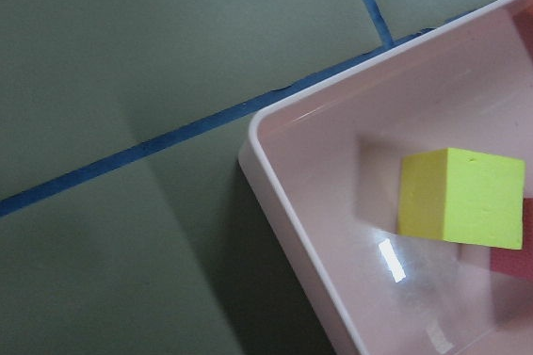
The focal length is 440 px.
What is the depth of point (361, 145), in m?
0.346
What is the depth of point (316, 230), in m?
0.332
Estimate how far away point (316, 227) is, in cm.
33.2
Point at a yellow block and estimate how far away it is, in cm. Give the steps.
Location: (460, 195)
Edges: (457, 241), (467, 149)
Span in pixels = √((467 - 457)² + (241 - 149)²) = 93 px
Actual span ≈ 6.2 cm
Depth = focal length · actual span / span in pixels = 440 · 6.2 / 93 = 29.3 cm
